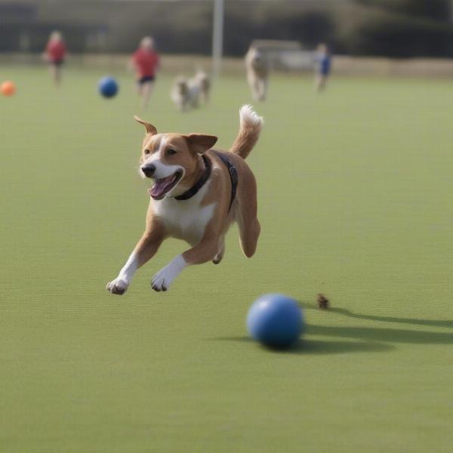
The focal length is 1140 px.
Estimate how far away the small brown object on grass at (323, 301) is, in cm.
734.4
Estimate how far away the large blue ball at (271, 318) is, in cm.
610.9
